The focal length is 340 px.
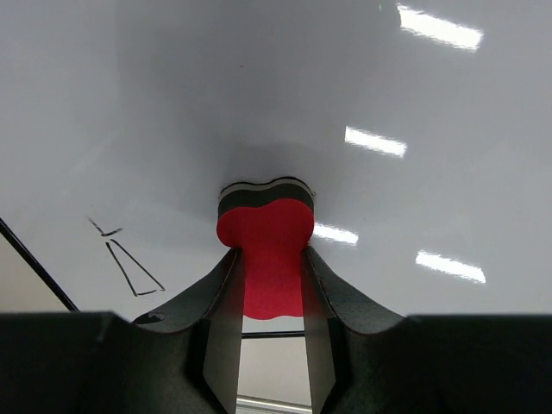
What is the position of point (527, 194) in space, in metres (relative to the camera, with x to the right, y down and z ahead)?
(0.102, -0.007, 0.137)

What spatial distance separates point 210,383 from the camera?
64 millimetres

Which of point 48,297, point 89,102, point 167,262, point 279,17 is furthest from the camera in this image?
point 48,297

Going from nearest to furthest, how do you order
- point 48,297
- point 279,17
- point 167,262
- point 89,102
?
point 279,17 < point 89,102 < point 167,262 < point 48,297

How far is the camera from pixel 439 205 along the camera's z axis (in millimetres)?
144

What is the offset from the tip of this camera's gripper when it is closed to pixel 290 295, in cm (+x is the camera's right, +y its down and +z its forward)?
(0.7, 2.0, 0.4)

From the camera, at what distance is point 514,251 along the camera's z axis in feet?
0.519

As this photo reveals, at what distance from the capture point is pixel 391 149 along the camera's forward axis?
0.420 ft

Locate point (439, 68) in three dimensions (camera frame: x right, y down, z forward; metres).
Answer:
(0.052, -0.047, 0.109)

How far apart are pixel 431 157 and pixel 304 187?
0.165ft

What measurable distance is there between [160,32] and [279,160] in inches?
2.34

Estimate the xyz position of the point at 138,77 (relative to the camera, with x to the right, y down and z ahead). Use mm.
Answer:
(-48, -47, 116)

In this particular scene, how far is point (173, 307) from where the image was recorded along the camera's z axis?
3.15 inches

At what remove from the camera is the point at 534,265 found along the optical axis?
6.42 inches

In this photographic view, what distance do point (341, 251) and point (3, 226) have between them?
167mm

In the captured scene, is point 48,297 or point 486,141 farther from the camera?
point 48,297

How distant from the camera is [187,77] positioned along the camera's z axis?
0.115 meters

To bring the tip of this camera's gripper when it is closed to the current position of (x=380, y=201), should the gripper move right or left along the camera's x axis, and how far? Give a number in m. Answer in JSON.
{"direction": "right", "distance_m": 0.045}

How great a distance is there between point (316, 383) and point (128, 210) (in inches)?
4.49

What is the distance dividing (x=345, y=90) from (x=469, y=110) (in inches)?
1.75

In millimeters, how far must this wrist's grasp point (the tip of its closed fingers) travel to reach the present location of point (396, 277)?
69

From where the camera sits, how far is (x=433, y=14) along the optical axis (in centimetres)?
9.9

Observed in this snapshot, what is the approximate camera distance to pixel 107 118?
0.413ft

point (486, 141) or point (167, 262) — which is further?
point (167, 262)

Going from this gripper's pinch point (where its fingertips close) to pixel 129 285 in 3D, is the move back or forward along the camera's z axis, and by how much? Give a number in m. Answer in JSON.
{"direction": "forward", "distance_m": 0.040}

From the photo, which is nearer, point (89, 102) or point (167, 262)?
point (89, 102)

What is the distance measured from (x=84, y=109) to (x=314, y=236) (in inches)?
4.23
